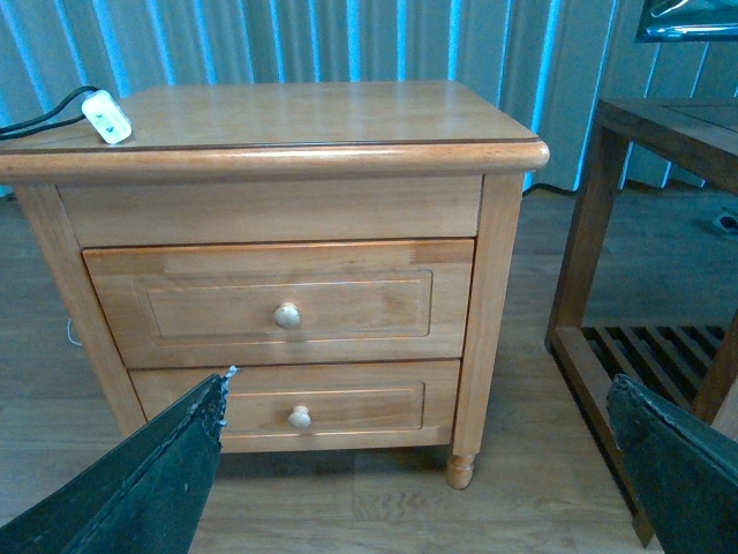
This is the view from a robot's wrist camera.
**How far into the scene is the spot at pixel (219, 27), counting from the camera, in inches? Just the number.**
54.0

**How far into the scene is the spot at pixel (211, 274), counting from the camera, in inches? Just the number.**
17.6

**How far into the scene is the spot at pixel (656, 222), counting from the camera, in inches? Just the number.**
55.4

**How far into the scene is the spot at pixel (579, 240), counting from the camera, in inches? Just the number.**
30.4

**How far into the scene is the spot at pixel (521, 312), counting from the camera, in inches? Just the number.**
40.3

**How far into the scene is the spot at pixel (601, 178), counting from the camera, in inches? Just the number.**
28.0

